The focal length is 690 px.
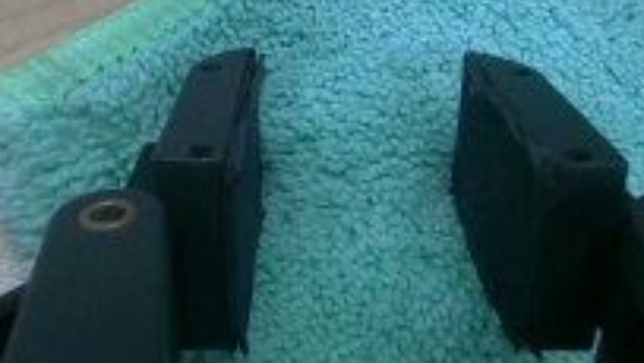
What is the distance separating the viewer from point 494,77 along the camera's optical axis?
0.300ft

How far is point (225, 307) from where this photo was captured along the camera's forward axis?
0.255 feet

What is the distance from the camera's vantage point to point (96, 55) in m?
0.100

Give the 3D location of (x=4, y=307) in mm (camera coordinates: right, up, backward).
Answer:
(-32, -13, -69)

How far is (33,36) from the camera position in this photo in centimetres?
11.5

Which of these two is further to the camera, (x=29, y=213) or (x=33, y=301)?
(x=29, y=213)

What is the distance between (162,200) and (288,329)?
28mm

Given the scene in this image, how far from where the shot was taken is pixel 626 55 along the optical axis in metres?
0.115

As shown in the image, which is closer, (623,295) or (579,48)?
(623,295)

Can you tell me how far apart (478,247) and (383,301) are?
0.58 inches

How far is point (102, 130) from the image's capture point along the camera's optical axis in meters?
0.098

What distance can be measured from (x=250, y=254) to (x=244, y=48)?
0.102 feet

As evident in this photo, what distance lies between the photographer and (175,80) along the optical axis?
0.331ft

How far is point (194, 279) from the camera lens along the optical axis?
77 millimetres

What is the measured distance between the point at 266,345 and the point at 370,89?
0.041 metres

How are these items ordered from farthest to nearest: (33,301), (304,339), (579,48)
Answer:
(579,48) → (304,339) → (33,301)

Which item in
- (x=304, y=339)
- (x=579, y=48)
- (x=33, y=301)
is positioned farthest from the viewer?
(x=579, y=48)

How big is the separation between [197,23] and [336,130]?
0.089ft

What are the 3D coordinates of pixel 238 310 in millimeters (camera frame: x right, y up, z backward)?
(-10, -15, -79)

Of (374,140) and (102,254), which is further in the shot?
(374,140)

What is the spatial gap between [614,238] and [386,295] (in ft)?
0.105

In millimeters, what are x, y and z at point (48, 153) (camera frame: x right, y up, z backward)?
(-39, 4, -96)

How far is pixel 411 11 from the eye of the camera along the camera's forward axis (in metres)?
0.112
